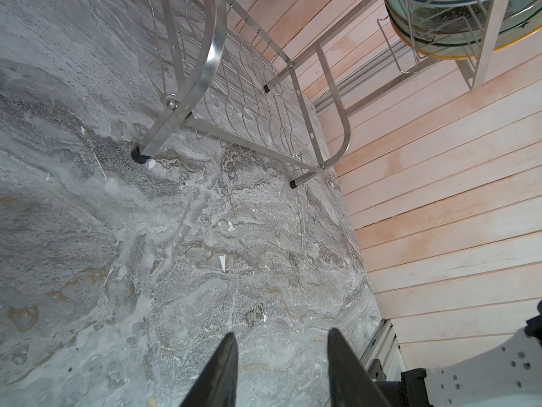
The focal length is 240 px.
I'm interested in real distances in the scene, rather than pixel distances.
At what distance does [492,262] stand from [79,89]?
85.8cm

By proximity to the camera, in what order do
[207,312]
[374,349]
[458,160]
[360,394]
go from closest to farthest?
[360,394], [207,312], [374,349], [458,160]

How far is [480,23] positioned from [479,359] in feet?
1.290

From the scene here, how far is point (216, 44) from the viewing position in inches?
7.12

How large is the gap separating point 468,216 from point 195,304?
71.1cm

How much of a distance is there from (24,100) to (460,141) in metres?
0.840

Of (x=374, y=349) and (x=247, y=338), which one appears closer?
(x=247, y=338)

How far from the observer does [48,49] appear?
224mm

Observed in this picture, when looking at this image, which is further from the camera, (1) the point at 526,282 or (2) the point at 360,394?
(1) the point at 526,282

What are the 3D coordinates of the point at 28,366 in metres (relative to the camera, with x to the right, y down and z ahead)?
(-0.148, 0.093, 0.152)

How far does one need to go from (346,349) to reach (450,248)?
72.6 centimetres

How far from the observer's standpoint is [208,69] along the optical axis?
18.5cm

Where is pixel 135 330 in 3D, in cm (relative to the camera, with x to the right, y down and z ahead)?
(-11.0, 9.8, 20.0)

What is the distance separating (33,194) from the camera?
18.2 cm

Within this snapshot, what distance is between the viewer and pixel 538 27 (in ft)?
0.860

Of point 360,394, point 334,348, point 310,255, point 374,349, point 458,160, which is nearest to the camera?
point 360,394

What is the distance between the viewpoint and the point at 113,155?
235mm

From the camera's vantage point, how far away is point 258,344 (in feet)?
0.948

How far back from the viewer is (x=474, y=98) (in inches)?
24.16

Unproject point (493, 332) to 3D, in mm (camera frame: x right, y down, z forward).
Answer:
(567, 307, 566)

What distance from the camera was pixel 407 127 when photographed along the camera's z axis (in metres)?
0.702

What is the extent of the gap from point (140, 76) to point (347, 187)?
0.660 m

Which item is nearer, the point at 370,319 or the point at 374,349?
the point at 374,349
